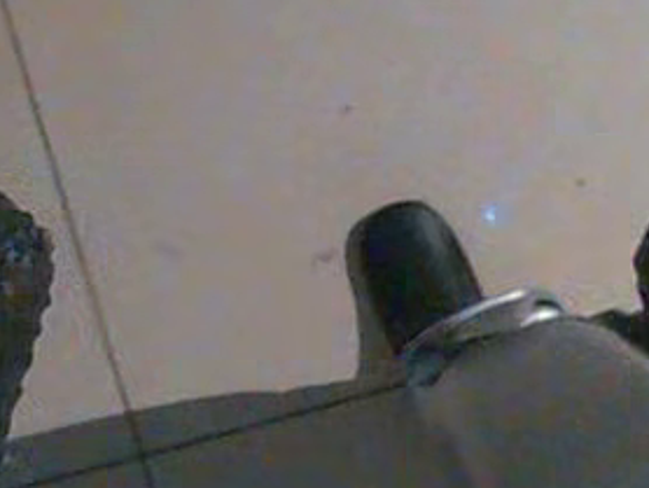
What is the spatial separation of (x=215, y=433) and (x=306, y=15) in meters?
0.289

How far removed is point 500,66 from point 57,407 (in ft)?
1.282

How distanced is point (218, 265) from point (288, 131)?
105 mm

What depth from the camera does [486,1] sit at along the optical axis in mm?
625

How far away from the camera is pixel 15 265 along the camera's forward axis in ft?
0.292

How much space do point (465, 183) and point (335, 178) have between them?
89 millimetres

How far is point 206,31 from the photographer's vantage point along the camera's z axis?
63.3 centimetres

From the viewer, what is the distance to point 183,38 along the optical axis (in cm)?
63.4

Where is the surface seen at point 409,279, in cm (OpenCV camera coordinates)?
(5.5, 2.2, 62.4)

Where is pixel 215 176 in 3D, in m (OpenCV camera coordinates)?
(-0.074, -0.046, 0.646)

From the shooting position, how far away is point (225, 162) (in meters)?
0.644

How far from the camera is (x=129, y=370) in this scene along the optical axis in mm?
671

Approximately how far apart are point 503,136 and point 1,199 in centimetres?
57.2

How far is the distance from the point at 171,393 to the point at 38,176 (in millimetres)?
179

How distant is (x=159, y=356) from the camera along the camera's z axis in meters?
0.672

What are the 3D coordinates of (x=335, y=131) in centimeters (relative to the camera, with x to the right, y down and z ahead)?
(0.7, -7.6, 63.9)

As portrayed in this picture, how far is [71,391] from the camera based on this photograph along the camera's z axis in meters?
0.676

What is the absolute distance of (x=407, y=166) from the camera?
2.120ft
